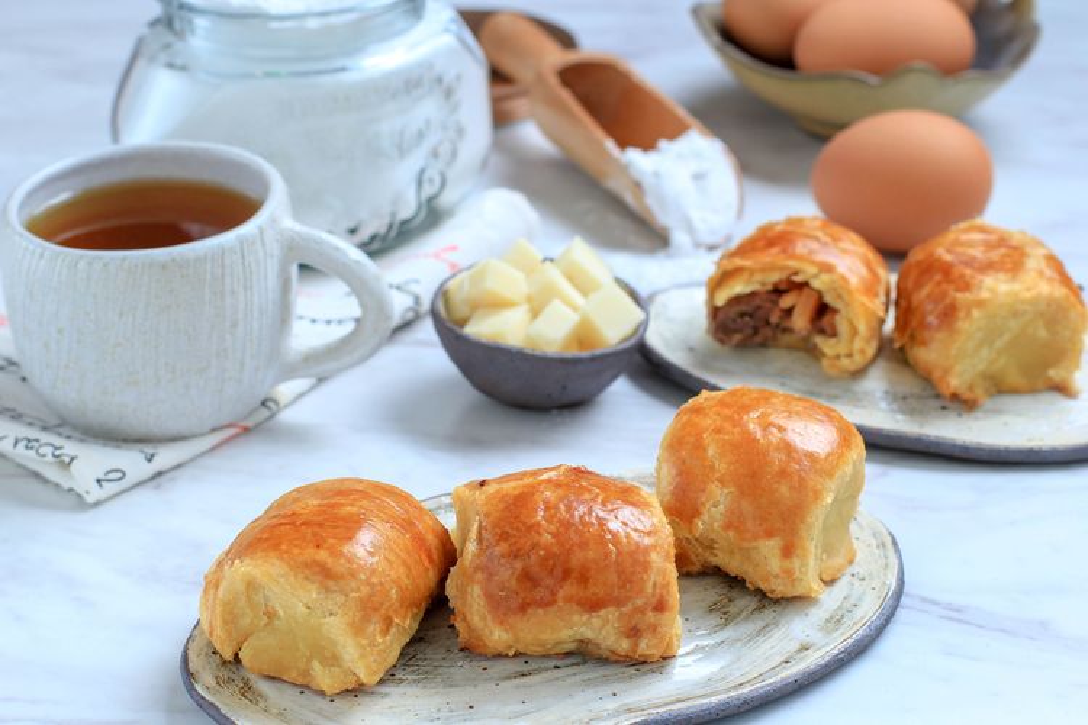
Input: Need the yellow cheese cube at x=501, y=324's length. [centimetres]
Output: Roughly 2.0 centimetres.
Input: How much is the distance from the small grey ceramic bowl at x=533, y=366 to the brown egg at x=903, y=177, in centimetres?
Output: Roughly 16.6 centimetres.
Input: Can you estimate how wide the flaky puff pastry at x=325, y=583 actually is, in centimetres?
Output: Roughly 5.2 centimetres.
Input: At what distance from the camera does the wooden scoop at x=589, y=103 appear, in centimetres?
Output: Roughly 86.6 centimetres.
